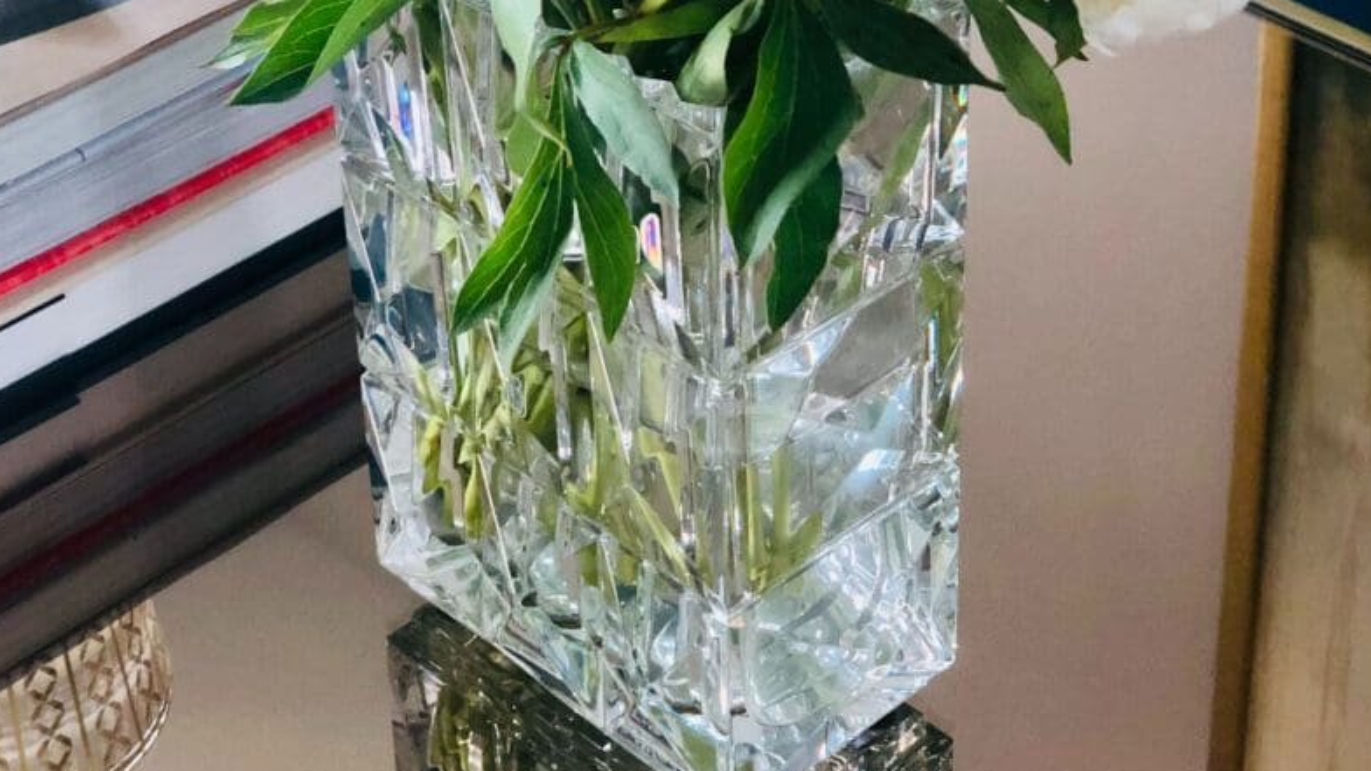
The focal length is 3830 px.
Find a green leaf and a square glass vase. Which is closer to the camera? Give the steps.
Green leaf: pixel (784, 125), depth: about 91.3 cm
Square glass vase: pixel (667, 430), depth: about 105.9 cm
Comparison: 91.3 < 105.9
Closer: green leaf
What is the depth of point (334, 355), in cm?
132.5
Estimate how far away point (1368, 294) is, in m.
1.311
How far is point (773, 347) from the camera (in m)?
1.044
